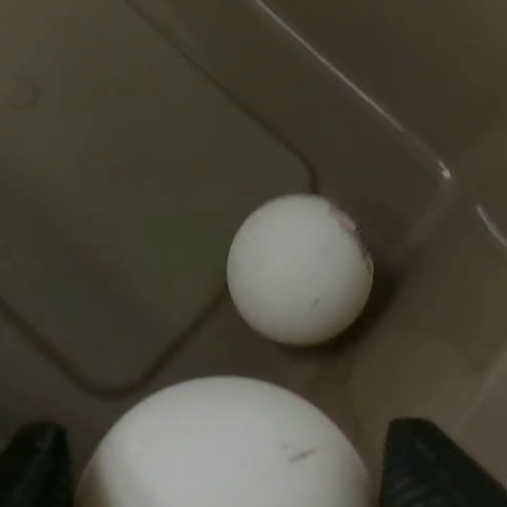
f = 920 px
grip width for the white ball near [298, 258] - 1.5 in
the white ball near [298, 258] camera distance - 9.4 in
